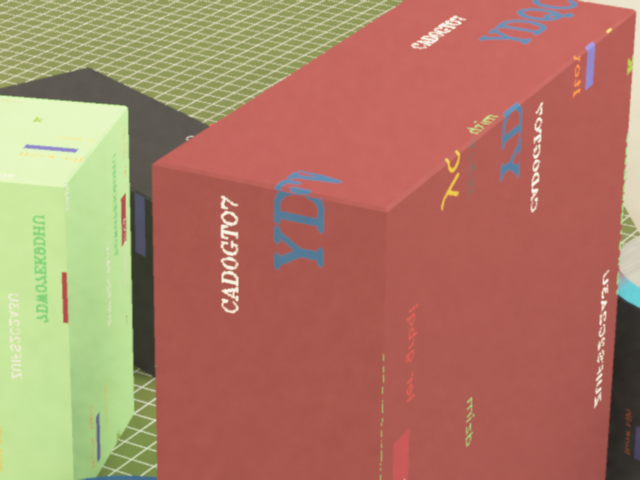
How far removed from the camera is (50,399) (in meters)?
0.823

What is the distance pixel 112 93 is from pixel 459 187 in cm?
46.2

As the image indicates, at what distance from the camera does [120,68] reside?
1262 millimetres

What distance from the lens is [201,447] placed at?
577 mm

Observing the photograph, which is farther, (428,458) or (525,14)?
(525,14)

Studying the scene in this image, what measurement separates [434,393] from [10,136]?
0.294m

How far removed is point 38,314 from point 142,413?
0.110 metres

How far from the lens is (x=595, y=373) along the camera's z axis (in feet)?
2.264

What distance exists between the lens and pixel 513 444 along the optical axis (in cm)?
63.7

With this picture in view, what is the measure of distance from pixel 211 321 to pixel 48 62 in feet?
2.379

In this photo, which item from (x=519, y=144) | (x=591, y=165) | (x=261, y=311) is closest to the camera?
(x=261, y=311)

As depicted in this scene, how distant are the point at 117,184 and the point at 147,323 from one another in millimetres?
91

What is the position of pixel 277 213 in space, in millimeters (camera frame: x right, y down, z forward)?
(-9, -6, 543)

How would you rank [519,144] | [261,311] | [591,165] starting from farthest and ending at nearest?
1. [591,165]
2. [519,144]
3. [261,311]

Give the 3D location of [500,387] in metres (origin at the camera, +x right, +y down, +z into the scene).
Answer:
(0.046, 0.038, 0.619)

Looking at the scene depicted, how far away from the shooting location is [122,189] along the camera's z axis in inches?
33.95

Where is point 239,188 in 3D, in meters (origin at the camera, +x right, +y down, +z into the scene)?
(-0.018, -0.012, 0.545)

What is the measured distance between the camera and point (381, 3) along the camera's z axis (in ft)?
4.486

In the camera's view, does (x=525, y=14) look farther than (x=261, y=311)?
Yes

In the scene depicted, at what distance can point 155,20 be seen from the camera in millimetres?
1335

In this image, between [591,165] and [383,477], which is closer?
[383,477]

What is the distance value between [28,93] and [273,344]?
47.3cm

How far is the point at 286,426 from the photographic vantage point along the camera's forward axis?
1.848 ft
